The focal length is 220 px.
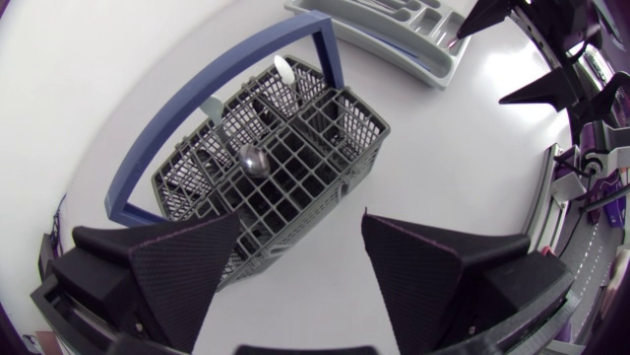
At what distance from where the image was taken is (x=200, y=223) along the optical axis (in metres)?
0.073

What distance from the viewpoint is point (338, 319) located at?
235 mm

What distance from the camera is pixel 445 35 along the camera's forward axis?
1.198 feet

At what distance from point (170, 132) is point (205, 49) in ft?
1.526

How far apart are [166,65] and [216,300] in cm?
55.9

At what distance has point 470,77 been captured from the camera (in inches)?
12.82

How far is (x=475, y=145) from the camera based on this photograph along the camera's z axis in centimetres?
28.2

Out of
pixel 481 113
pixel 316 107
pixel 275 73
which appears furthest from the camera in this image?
pixel 481 113

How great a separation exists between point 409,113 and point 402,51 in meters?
0.142

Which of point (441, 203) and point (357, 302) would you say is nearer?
point (357, 302)

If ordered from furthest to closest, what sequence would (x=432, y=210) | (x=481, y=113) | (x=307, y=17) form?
(x=481, y=113) > (x=432, y=210) > (x=307, y=17)

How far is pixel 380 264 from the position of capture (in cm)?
8.1

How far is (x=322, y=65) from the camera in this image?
18.5 centimetres

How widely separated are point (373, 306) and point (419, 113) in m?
0.289

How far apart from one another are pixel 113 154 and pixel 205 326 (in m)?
0.448

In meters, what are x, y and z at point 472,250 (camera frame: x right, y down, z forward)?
(0.039, 0.021, 0.039)

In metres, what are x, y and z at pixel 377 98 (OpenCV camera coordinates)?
(0.115, -0.101, 0.336)

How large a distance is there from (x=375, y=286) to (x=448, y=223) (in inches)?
5.15

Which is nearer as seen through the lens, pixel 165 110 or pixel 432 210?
pixel 165 110

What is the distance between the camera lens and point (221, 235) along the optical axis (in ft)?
0.288

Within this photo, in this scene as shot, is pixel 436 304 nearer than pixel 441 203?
Yes

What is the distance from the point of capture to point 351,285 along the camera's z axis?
0.818 ft

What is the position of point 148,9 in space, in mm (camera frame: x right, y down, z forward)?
(-406, -390, 365)
